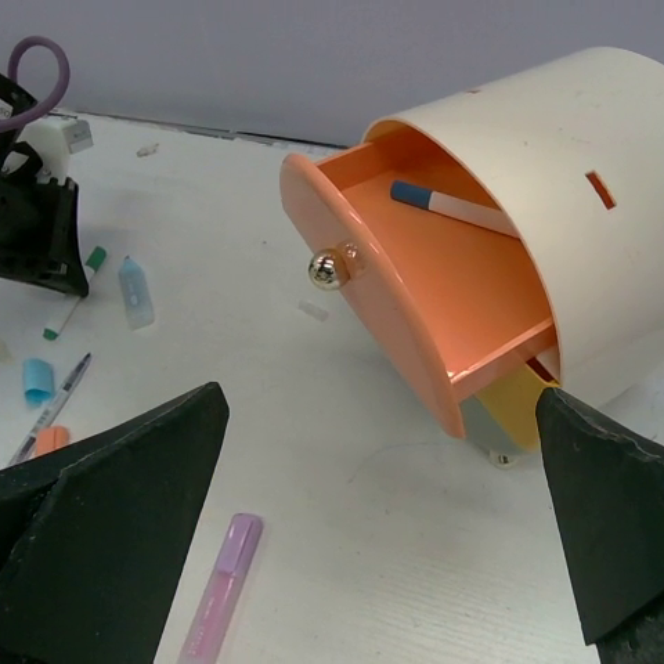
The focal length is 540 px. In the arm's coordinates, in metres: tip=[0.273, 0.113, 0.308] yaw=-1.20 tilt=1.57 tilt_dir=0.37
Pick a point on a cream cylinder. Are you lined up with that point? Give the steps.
Cream cylinder: at (621, 176)
Going straight down, the gripper lands at: (418, 626)
Offset right in the picture ≈ 0.117 m
Offset up in the picture ≈ 0.164 m
Picture right, in the arm's axes = (cos(yaw), sin(yaw)) = (cos(-1.20), sin(-1.20)) = (0.362, -0.932)
Picture up, in the arm's axes = (-sin(yaw), cos(yaw)) = (0.932, 0.362)
Move = offset right × picture right + offset up × picture up = 0.117 × (0.362, -0.932) + 0.164 × (0.932, 0.362) = (0.195, -0.050) m
Goal = tip + move = (0.273, 0.113) + (0.195, -0.050) = (0.468, 0.063) m
Length of the move = √(0.195² + (-0.050)²) = 0.201 m
Lined up (within 0.02 m)? 0.201 ≥ 0.02, so no
